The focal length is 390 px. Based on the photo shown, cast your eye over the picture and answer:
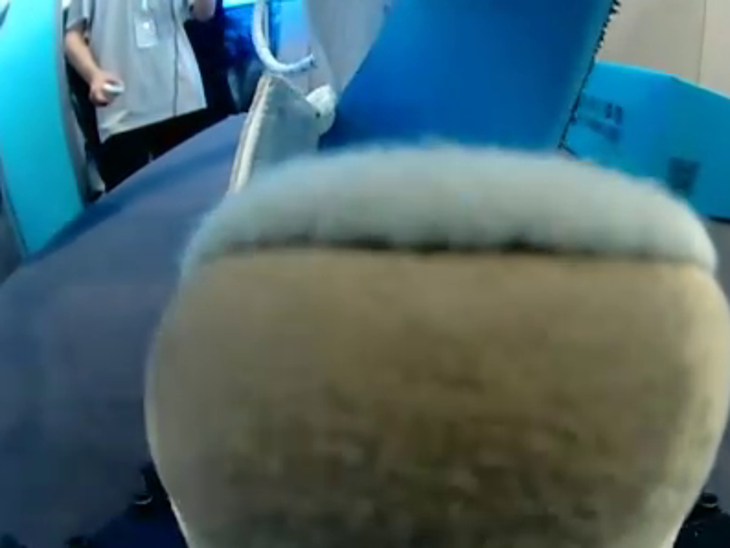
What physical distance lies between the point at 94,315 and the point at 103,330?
0.025 m

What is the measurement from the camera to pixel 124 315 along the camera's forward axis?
212 millimetres

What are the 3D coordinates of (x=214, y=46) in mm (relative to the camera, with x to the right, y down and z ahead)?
(-842, -1188, 1689)

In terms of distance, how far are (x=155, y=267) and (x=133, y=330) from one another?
7.3 cm

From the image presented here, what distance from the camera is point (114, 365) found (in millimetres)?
175

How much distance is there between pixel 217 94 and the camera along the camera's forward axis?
1813 millimetres

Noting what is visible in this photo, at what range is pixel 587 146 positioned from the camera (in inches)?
16.63

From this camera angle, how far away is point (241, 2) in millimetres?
1442

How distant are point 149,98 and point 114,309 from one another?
3.526ft

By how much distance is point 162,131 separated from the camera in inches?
42.71

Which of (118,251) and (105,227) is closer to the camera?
(118,251)

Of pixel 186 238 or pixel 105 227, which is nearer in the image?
pixel 186 238

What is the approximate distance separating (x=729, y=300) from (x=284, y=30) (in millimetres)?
2152

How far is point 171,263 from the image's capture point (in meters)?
0.261

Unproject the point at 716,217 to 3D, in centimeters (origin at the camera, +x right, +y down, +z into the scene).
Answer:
(38.4, -7.0, 29.6)

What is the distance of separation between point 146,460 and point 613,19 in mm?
2293

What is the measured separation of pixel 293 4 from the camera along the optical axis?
163.5 cm

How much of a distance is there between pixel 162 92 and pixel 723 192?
1.357 meters

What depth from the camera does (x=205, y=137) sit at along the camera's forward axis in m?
0.660

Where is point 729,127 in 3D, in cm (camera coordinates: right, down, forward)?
(35.7, -15.9, 23.9)
